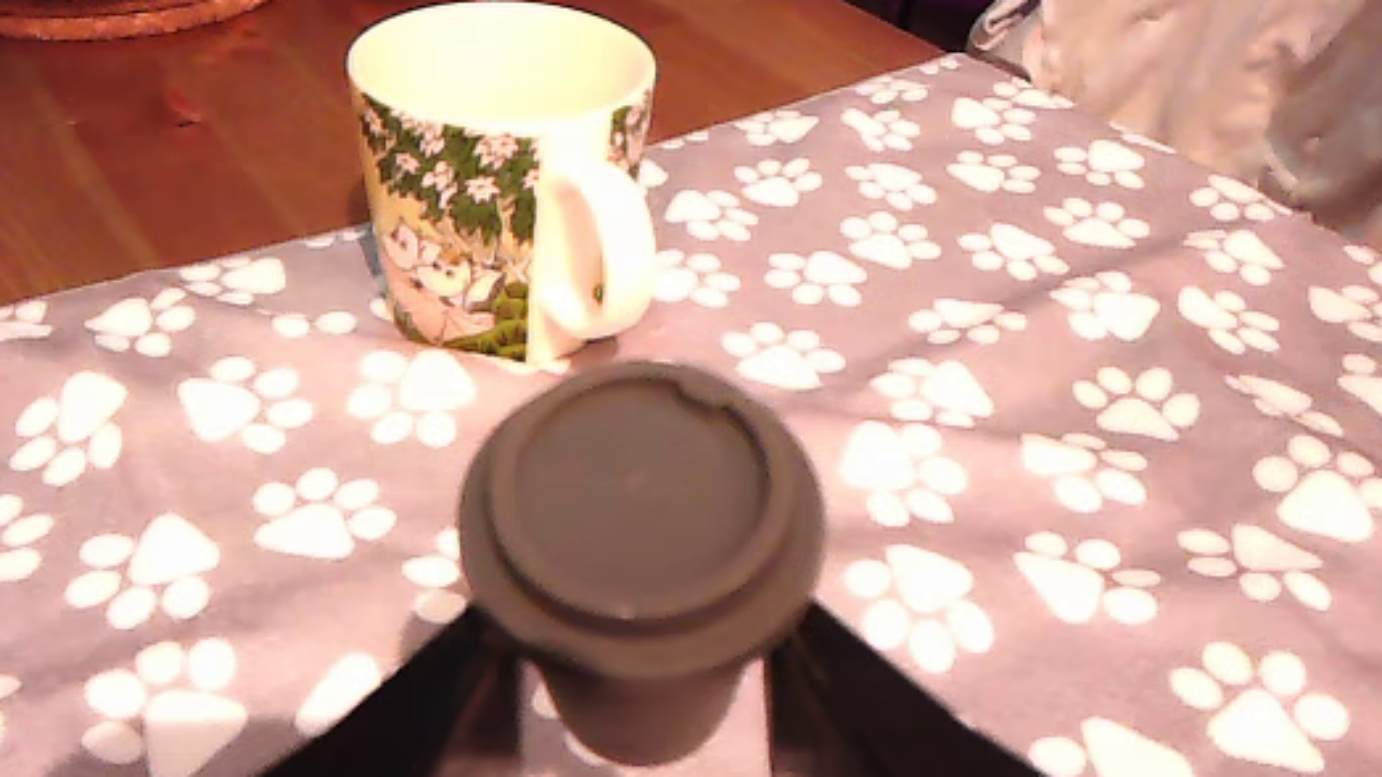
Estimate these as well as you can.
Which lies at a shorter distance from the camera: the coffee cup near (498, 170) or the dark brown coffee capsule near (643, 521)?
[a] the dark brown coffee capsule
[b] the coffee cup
a
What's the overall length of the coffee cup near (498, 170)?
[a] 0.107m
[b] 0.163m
a
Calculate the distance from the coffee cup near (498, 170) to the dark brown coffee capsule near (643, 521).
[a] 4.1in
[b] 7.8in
b
